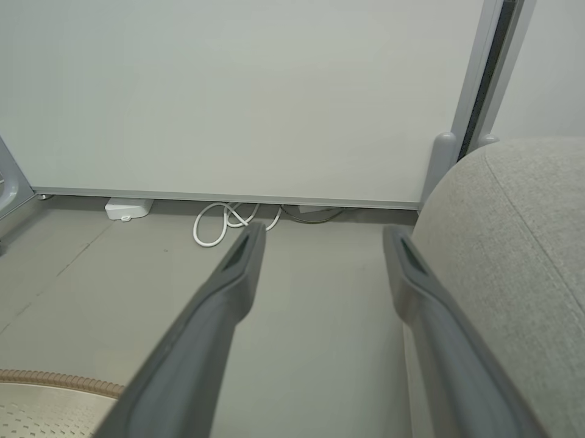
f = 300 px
From the lens, pixel [520, 314] is about 0.15 m away.
From the viewpoint of this photo, pixel [117, 219] is 0.78 m away.
Pixel [504, 221] sits 0.19 m from the camera.
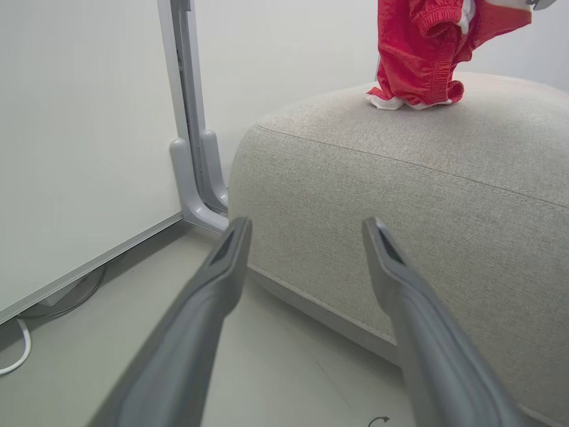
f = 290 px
From the lens, the grey post at pixel [188, 118] is about 0.64 m away.
From the viewpoint of this photo, pixel [556, 53] is 0.84 m away.
The red jersey at pixel [419, 53] sits 0.30 m from the camera.
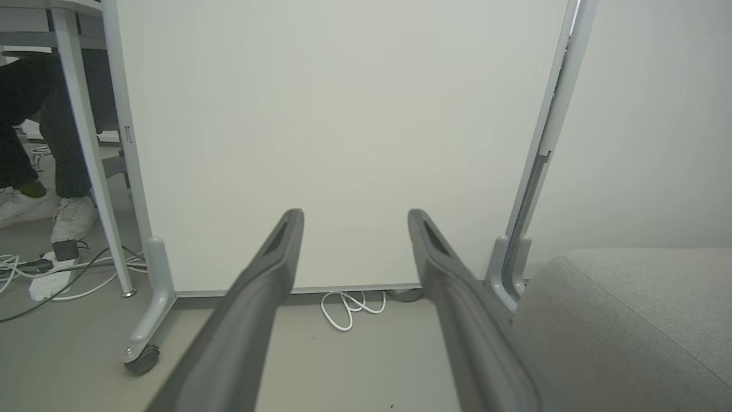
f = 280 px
From the lens, the seat at pixel [628, 320] is about 0.42 m away.
From the viewpoint of this photo, pixel [390, 344] is 0.74 m away.
Pixel [95, 252] sits 0.98 m from the camera.
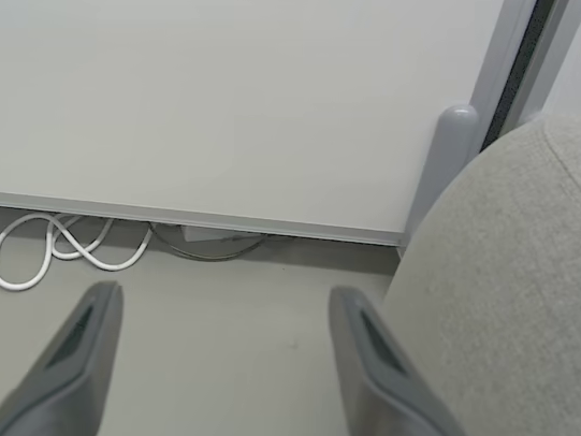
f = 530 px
From the lens, pixel [552, 208] is about 0.23 m away.
From the viewpoint of this photo, pixel [194, 70] is 0.55 m away.
The pale partition panel at pixel [84, 31] sits 0.53 m from the camera.
